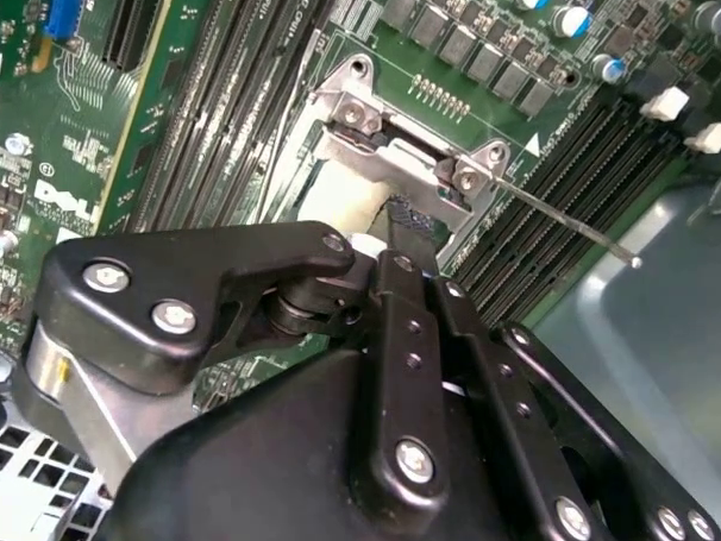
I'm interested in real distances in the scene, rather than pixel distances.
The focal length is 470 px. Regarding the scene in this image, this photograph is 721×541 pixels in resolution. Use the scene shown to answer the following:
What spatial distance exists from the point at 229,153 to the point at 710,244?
164 mm

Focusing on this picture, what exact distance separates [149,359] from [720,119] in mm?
187

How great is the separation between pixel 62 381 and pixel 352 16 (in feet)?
0.415

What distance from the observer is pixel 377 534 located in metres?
0.058

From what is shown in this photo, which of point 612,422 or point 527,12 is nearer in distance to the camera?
point 612,422

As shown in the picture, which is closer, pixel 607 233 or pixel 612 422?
pixel 612 422

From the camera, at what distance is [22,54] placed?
0.133 m

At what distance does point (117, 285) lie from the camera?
6.9cm

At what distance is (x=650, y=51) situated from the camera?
0.482 feet

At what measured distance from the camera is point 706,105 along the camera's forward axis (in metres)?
0.146

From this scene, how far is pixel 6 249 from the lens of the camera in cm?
18.3

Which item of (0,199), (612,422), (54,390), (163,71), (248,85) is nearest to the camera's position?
(54,390)

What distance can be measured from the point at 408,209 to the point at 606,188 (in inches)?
2.88

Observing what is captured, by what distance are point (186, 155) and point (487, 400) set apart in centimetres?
13.2

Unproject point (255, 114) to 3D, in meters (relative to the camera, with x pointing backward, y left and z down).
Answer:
(-0.158, 0.035, -0.052)

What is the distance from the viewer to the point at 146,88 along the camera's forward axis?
5.05 inches

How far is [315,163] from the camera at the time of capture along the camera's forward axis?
0.167 m

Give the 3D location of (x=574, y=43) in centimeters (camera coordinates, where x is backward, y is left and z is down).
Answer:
(-14.6, -6.7, -7.1)

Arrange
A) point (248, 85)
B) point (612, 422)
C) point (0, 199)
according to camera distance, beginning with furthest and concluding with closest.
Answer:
1. point (0, 199)
2. point (248, 85)
3. point (612, 422)

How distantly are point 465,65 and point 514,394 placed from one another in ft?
0.348

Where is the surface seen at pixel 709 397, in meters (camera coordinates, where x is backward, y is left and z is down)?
(-0.131, -0.098, 0.036)

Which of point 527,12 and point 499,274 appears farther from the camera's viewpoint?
point 499,274

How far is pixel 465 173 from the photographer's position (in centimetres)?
16.3
